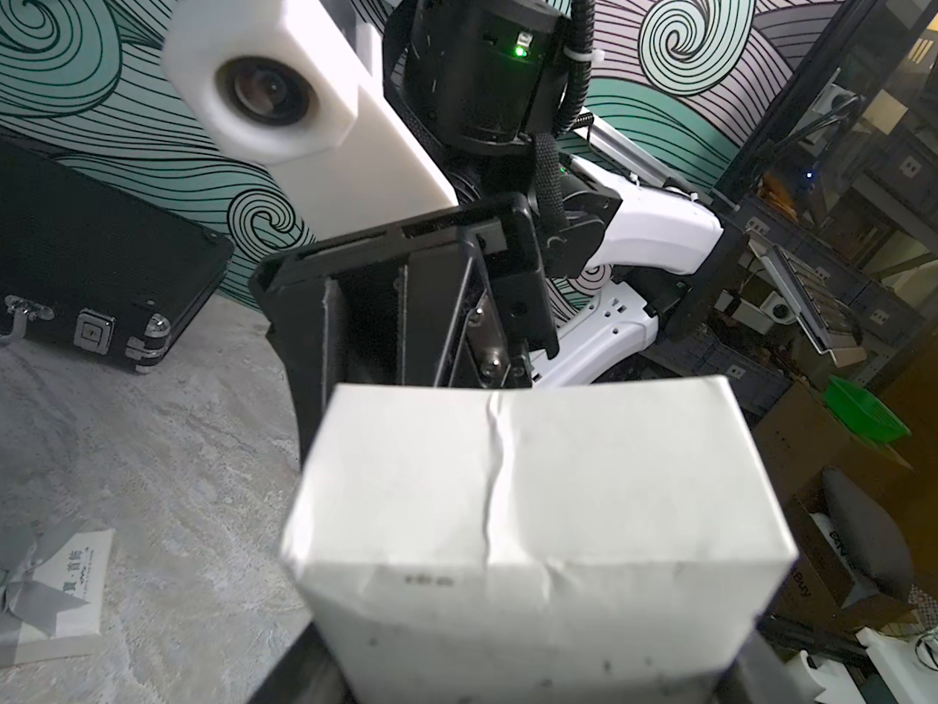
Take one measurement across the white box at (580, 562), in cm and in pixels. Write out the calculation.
Actual span ≈ 6.6 cm
Endpoints: (291, 569), (795, 558)
Apparent span = √((795 − 291)² + (569 − 558)²) = 504 px
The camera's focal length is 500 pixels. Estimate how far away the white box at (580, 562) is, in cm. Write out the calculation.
Distance from the camera = focal length × actual span ÷ apparent span = 500 × 6.6 ÷ 504 = 6.5 cm
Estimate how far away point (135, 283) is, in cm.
48.5
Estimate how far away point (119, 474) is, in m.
0.409
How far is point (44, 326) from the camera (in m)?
0.438
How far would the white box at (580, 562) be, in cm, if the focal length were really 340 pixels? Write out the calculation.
Distance from the camera = focal length × actual span ÷ apparent span = 340 × 6.6 ÷ 504 = 4.5 cm
